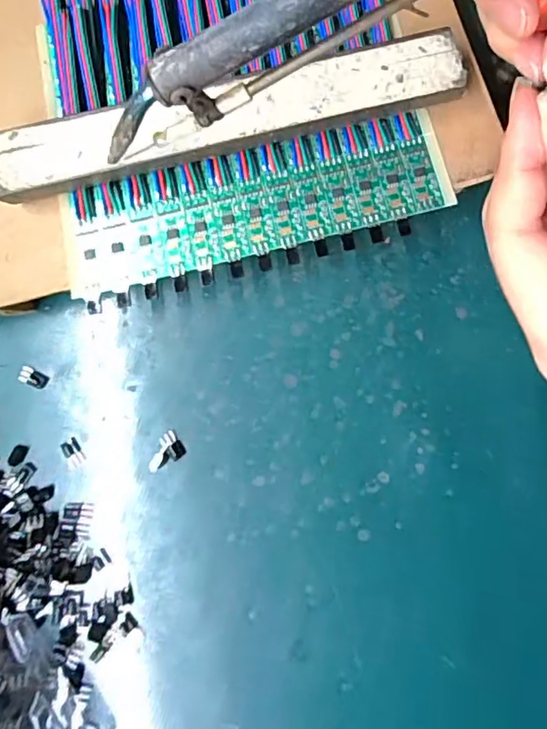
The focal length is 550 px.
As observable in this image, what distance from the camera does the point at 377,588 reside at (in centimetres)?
27.3

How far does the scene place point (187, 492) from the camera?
27.9cm

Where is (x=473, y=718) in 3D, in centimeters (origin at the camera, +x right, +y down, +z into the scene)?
(8.1, 12.6, 27.3)

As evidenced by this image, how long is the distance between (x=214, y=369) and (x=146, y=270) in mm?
60

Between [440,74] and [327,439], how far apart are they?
0.167 m

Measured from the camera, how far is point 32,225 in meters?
0.240

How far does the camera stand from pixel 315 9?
112 millimetres

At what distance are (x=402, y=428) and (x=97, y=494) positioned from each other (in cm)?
13.8

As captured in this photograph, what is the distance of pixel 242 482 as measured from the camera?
27.6 centimetres

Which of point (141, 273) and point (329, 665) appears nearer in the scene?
point (141, 273)

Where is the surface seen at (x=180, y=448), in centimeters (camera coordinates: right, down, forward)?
(-4.0, 2.8, 27.6)

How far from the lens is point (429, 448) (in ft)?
0.860

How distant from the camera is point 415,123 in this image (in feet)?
0.703

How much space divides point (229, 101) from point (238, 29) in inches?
1.06

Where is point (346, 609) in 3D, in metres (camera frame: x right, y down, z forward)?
(0.032, 0.089, 0.276)

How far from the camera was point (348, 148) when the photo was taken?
0.719 feet

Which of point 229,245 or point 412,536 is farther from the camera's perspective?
point 412,536

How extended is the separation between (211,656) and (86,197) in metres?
0.197

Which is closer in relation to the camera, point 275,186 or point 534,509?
point 275,186

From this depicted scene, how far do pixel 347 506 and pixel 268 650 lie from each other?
6.3 centimetres

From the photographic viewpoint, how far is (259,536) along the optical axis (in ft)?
0.908
